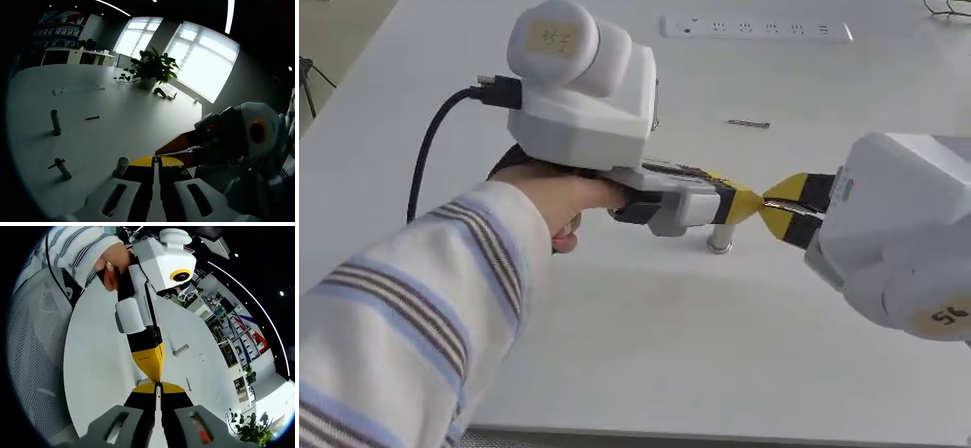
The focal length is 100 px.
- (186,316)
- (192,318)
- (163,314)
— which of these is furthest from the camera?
(192,318)

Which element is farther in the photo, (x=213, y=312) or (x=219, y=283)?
(x=219, y=283)

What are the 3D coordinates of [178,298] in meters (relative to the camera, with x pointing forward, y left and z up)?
(2.434, -0.688, 1.092)

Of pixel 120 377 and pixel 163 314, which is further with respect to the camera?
pixel 163 314

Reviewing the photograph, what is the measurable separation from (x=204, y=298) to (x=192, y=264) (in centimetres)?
530.8

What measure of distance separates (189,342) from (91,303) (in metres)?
0.483

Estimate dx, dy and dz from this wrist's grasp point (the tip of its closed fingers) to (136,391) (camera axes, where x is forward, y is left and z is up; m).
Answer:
(-0.041, 0.021, 0.012)

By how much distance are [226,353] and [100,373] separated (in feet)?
17.828

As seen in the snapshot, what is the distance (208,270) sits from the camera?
403.7 cm

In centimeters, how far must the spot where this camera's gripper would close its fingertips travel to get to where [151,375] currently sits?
3.1

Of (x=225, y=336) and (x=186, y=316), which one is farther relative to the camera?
(x=225, y=336)

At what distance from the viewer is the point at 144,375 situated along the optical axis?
0.247 meters

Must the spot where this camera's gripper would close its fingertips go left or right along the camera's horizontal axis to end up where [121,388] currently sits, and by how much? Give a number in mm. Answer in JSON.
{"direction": "left", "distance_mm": 77}

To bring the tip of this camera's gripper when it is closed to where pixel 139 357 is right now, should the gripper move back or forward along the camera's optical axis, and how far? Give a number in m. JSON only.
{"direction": "back", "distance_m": 0.030}

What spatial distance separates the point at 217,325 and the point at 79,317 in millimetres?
5606

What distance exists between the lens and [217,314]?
11.722 feet

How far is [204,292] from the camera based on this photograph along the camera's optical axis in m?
4.599

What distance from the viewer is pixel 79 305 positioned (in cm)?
23.6

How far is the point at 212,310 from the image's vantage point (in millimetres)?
3591

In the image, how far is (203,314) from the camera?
357.9cm

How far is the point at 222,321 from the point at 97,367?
6.008 metres

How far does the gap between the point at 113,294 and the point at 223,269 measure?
5968 mm

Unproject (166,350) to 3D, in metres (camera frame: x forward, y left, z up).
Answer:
(0.354, -0.046, -0.040)

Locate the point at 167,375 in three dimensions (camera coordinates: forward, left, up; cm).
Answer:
(29.0, -4.3, -11.4)

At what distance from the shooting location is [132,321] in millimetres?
81

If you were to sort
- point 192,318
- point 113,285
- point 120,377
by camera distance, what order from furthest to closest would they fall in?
1. point 192,318
2. point 120,377
3. point 113,285

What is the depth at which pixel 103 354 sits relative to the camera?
21.3cm
